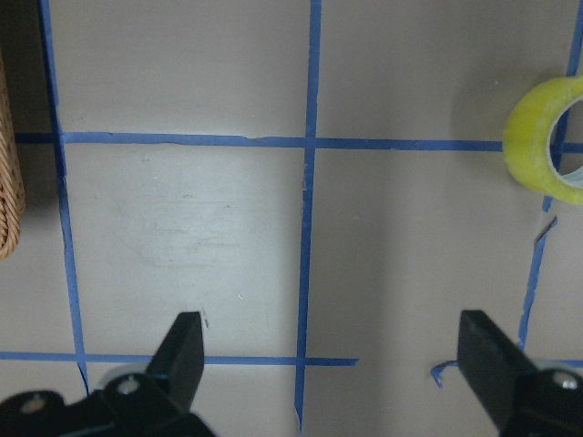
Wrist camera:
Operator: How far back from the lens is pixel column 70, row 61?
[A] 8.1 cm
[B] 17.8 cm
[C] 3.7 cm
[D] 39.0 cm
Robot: D
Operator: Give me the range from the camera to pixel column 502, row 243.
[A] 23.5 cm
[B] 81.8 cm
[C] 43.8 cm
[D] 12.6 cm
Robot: C
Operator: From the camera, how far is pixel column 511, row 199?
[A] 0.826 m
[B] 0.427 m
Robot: B
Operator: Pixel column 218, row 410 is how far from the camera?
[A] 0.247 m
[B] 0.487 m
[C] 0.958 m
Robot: B
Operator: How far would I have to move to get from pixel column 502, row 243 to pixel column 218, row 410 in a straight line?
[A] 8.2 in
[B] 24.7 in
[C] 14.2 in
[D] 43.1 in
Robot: C
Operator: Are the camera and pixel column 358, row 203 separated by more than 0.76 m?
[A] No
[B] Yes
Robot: A
